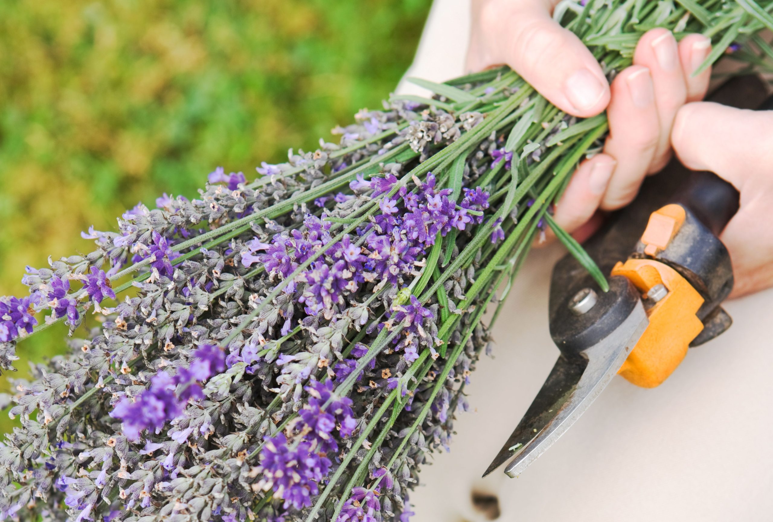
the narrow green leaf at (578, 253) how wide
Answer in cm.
0.4 centimetres
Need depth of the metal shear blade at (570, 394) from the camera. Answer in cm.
21.0 centimetres
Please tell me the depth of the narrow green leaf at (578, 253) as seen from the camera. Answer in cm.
22.7 centimetres
